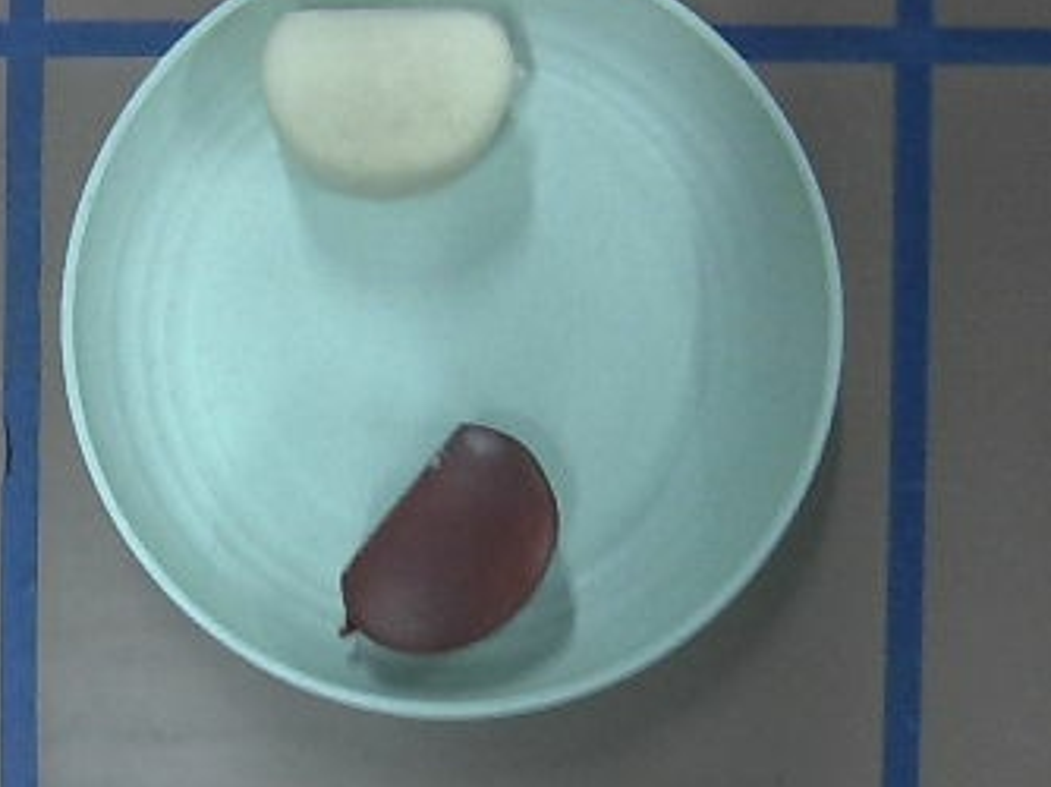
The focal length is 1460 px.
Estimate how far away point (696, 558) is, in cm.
38.4
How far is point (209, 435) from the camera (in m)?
0.396
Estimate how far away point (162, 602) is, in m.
0.402
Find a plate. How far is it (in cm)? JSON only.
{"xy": [615, 297], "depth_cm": 39.4}
